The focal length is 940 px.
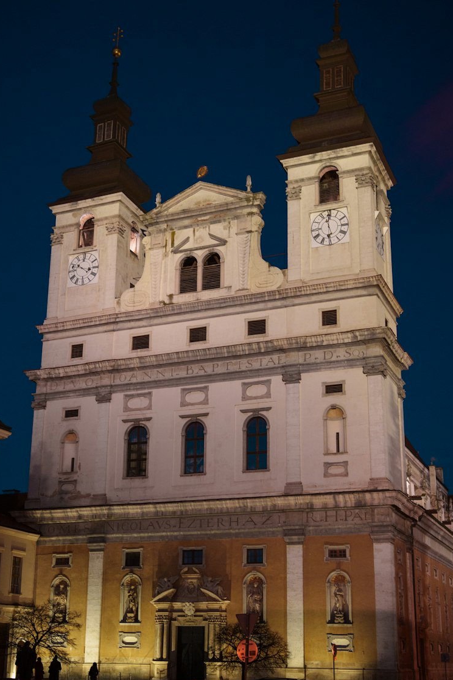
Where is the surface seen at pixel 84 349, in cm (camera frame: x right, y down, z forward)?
(-793, 51, 5239)

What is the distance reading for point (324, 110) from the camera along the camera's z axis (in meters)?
52.2

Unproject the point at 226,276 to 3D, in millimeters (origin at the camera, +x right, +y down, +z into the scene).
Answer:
(-20, -3379, 50054)

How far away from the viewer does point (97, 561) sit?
4760 centimetres

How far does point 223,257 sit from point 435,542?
20178 millimetres

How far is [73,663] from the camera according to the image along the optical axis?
1813 inches

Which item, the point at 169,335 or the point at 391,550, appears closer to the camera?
the point at 391,550

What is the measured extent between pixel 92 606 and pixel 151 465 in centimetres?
761

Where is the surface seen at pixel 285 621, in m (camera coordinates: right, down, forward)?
(2.67, 12.80, 42.54)

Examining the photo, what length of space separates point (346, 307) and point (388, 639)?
621 inches

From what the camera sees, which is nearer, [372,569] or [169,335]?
[372,569]

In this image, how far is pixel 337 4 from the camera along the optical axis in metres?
56.2

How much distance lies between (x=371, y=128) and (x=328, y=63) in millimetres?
5203

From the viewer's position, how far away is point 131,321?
169 ft

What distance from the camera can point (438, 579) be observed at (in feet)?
178

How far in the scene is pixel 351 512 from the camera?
43.0m

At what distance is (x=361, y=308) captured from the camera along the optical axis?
46.2m

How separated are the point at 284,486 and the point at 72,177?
24.4 meters

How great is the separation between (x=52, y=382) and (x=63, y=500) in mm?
6728

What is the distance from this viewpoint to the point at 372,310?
4588 centimetres
